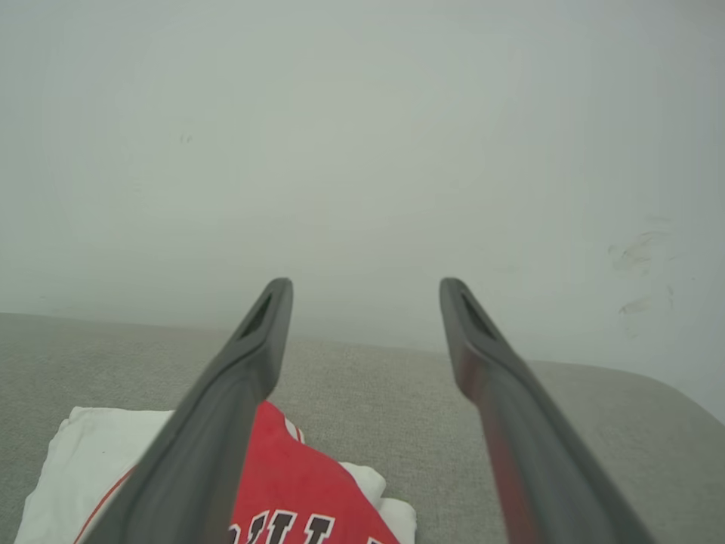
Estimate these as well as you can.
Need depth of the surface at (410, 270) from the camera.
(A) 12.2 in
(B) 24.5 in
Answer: (B) 24.5 in
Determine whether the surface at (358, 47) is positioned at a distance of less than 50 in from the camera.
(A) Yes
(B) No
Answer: (A) Yes
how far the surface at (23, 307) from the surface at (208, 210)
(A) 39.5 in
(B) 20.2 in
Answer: (B) 20.2 in
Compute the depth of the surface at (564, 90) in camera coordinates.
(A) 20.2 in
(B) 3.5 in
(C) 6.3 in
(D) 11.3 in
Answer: (A) 20.2 in
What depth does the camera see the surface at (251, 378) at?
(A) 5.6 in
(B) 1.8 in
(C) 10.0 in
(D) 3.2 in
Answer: (D) 3.2 in
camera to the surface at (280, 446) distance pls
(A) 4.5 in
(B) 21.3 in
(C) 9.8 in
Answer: (C) 9.8 in
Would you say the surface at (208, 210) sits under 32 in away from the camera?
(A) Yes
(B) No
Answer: (A) Yes
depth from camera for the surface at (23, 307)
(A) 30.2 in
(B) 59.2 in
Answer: (A) 30.2 in
